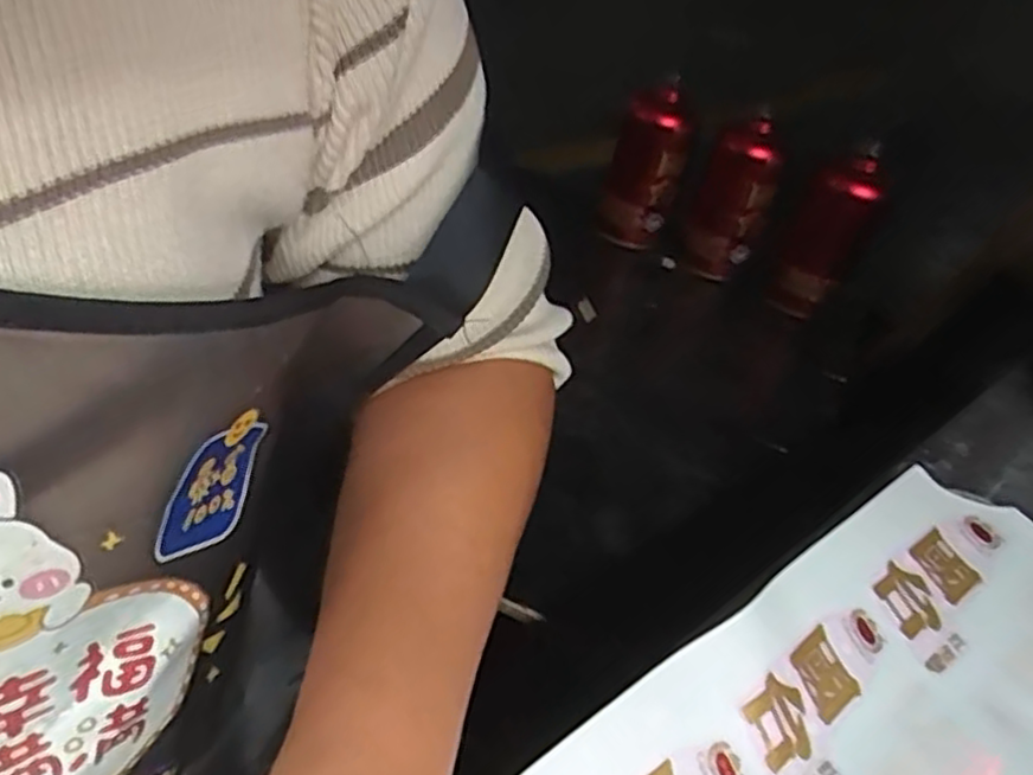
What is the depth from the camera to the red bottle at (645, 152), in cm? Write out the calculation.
Opposite edges: (676, 75), (621, 245)
Real size across the line of sight ≈ 20.2 cm
Size in pixels = √((676 - 621)² + (245 - 75)²) = 179 px
Focal length ≈ 830 px
Distance from the camera = focal length · real size / size in pixels = 830 · 20.2 / 179 = 93.7 cm
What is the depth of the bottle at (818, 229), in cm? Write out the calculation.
Opposite edges: (880, 144), (778, 308)
Real size across the line of sight ≈ 20.1 cm
Size in pixels = √((880 - 778)² + (308 - 144)²) = 193 px
Distance from the camera = focal length · real size / size in pixels = 830 · 20.1 / 193 = 86.4 cm
